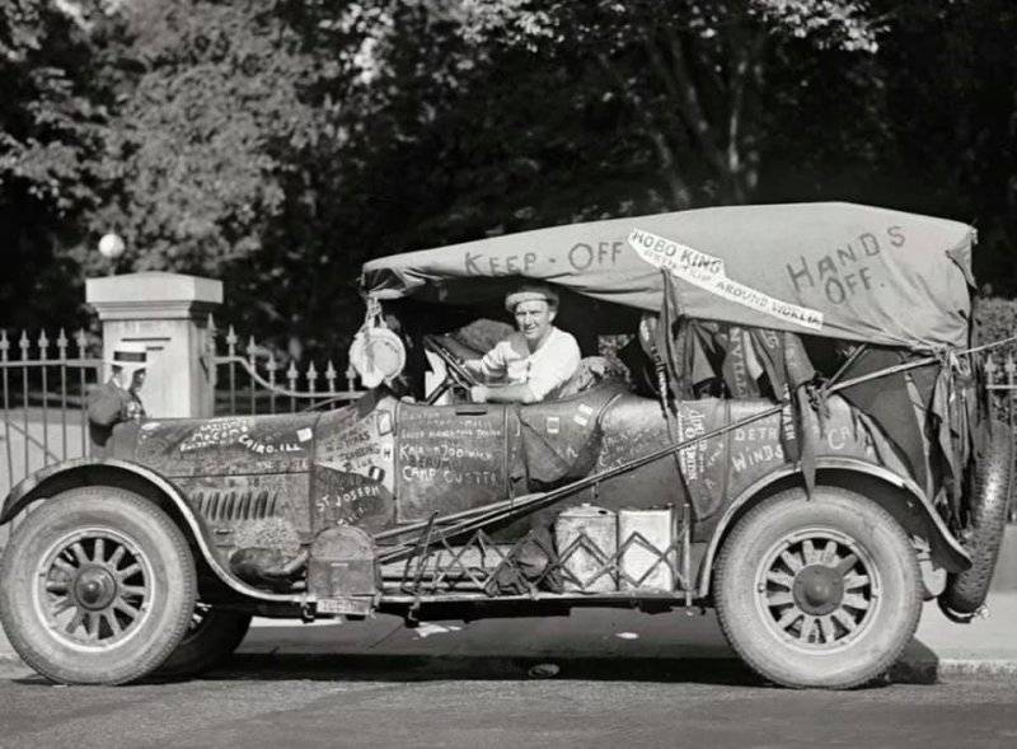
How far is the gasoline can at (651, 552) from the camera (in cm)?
784.4
